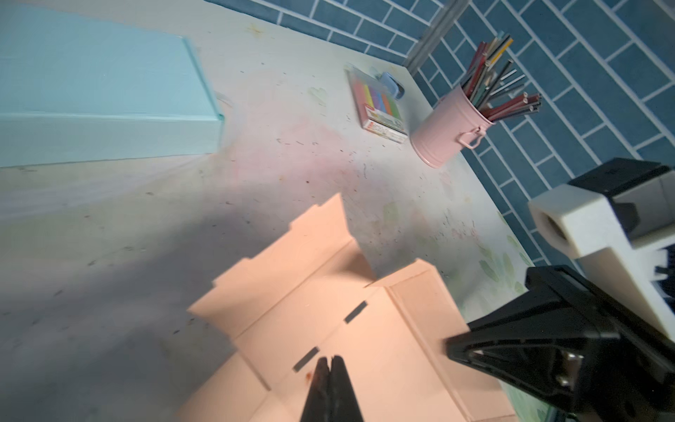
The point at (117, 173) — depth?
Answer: That's 198mm.
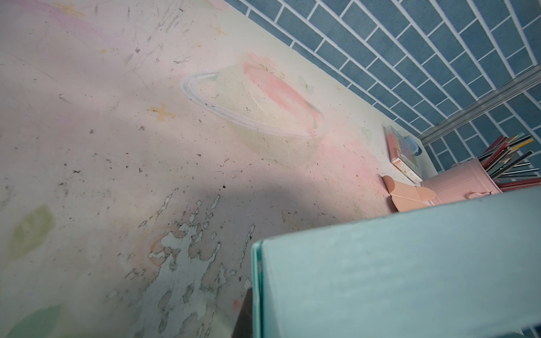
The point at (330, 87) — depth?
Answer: That's 515mm.
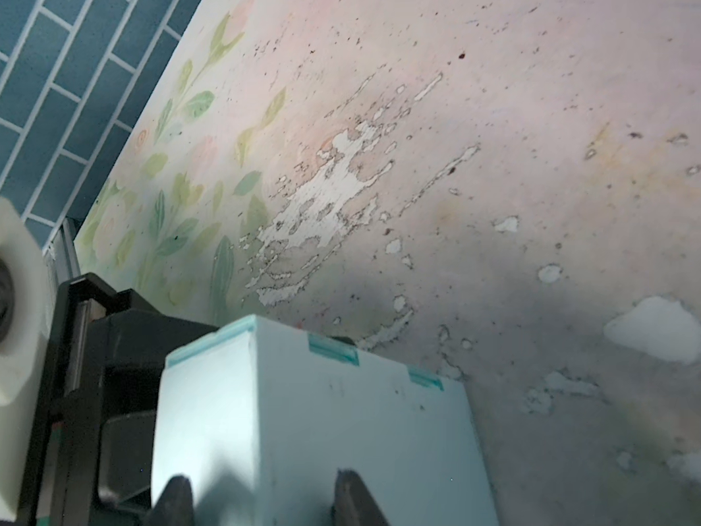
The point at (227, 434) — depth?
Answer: That's 92mm.
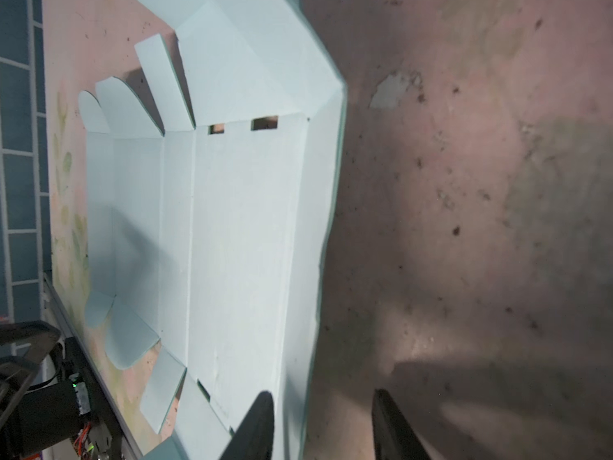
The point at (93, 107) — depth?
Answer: That's 263mm.
